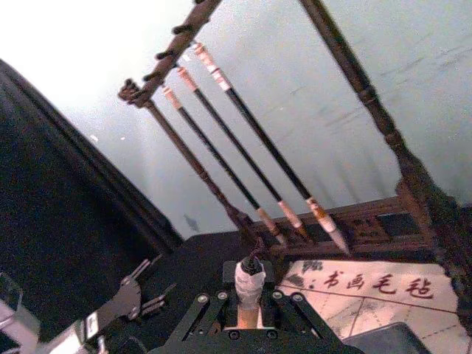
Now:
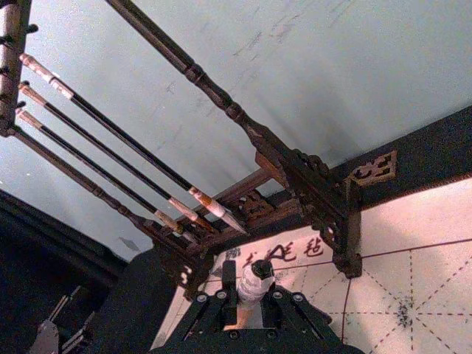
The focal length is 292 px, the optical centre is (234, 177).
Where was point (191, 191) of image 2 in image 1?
[309, 200]
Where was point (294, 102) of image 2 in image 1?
[431, 134]
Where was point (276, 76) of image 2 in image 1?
[421, 104]
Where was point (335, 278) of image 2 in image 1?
[450, 330]
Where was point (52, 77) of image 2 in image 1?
[217, 67]
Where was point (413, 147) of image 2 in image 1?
out of view
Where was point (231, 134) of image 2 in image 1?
[343, 149]
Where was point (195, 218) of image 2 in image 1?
[298, 225]
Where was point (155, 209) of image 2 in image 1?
[258, 206]
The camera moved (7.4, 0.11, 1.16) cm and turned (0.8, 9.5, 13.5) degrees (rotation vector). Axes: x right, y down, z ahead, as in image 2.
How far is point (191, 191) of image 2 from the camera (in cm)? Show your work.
Match in image 1: (309, 200)
Lens distortion: small
With the camera's turn undone = (309, 200) rotated by (-0.8, -9.5, -13.5) degrees = (263, 191)
Parallax in x = 263 - 191 = 72 px
Pixels from centre = 263 - 234 = 29 px
Depth = (focal length * move right - pixels from centre * move ahead) / parallax = (292 * 7.4 - 29 * 1.16) / 72 = (2160.8 - 33.64) / 72 = 2127.16 / 72 = 29.5 cm
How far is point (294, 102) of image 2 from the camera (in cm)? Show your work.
Match in image 1: (431, 134)
Lens distortion: small
With the camera's turn undone = (431, 134) rotated by (-0.8, -9.5, -13.5) degrees = (354, 106)
Parallax in x = 354 - 294 = 60 px
Pixels from centre = 354 - 234 = 120 px
Depth = (focal length * move right - pixels from centre * move ahead) / parallax = (292 * 7.4 - 120 * 1.16) / 60 = (2160.8 - 139.2) / 60 = 2021.6 / 60 = 33.7 cm
